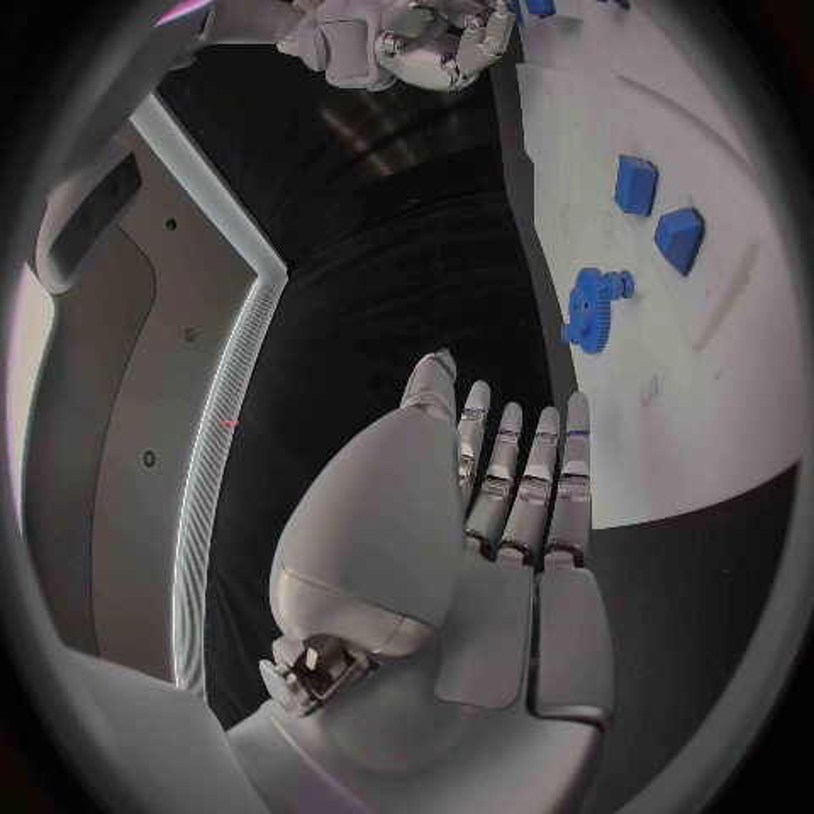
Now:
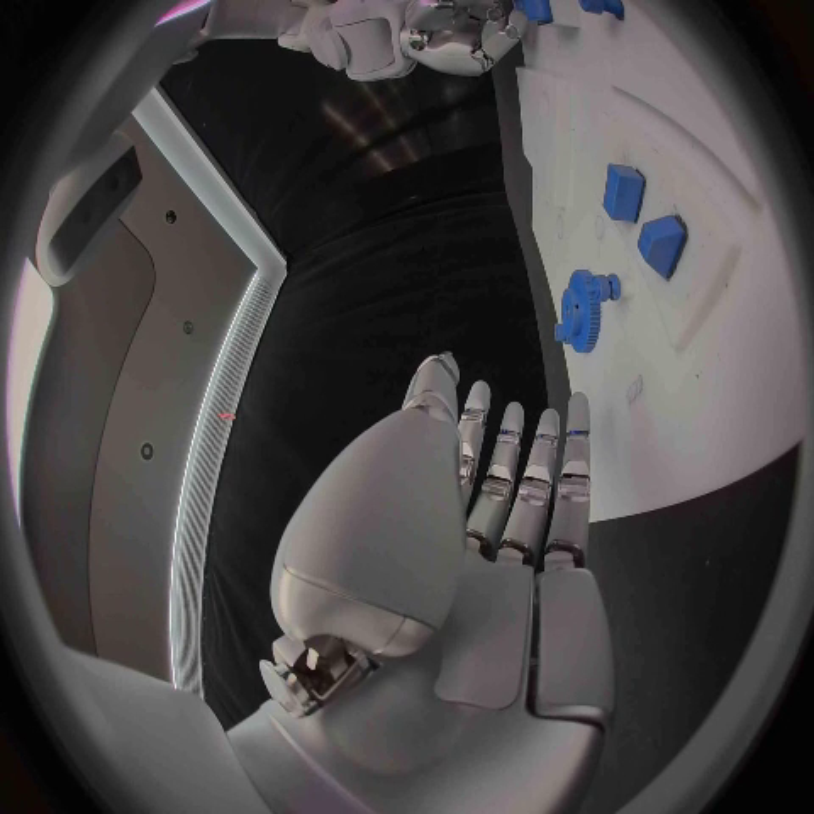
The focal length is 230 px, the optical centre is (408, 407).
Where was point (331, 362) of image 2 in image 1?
[333, 367]
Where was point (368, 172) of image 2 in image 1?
[368, 176]
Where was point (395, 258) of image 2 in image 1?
[396, 262]
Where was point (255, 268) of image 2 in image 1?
[256, 275]
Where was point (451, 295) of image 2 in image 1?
[453, 298]
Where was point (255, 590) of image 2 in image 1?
[258, 598]
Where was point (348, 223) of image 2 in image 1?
[348, 227]
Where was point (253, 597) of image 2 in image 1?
[257, 604]
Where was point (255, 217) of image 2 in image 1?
[255, 224]
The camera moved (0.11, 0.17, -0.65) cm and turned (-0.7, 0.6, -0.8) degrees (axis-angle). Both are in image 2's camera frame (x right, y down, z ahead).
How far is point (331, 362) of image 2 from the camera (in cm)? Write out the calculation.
Same point in image 1: (333, 367)
Lens distortion: small
Without the rotation = (333, 367) rotated by (0.7, -0.6, 0.8) degrees = (331, 363)
Parallax in y = 363 − 362 = 1 px, too small to triangulate
Depth ≈ 92.9 cm
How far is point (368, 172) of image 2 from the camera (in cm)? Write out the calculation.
Same point in image 1: (368, 176)
Lens distortion: too large to triangulate
Depth ≈ 92.3 cm
